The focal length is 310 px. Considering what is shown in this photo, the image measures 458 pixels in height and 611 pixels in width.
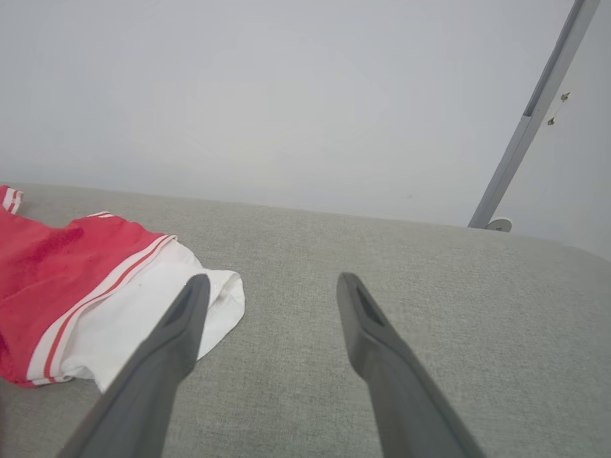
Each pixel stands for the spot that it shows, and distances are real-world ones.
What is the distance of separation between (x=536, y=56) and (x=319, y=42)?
11.42 inches

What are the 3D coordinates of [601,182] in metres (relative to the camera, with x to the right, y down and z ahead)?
(0.545, -0.085, 0.628)

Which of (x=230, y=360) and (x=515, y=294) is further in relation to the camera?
(x=515, y=294)

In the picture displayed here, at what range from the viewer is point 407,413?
0.209 ft

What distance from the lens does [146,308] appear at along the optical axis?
217 mm

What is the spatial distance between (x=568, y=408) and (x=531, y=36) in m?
0.438

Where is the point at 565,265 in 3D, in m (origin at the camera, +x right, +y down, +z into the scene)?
(0.297, 0.042, 0.391)

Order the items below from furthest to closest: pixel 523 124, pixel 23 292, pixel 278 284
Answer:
pixel 523 124
pixel 278 284
pixel 23 292

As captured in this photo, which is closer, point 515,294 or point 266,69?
point 515,294

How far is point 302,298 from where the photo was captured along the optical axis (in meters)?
0.268

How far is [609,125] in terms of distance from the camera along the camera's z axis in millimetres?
566

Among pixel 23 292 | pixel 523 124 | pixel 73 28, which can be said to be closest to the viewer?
pixel 23 292

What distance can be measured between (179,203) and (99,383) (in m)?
0.241

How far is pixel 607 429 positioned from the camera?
227 millimetres

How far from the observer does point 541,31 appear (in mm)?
427

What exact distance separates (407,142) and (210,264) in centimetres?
37.0

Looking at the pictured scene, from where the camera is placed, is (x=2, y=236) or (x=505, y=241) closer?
(x=2, y=236)

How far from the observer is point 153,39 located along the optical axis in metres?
0.407

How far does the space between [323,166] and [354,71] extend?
14.5cm

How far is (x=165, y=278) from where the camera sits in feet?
0.774

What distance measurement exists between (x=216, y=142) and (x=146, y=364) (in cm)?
47.1

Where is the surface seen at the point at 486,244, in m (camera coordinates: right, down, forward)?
(0.210, 0.018, 0.394)

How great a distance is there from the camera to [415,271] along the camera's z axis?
0.324 meters
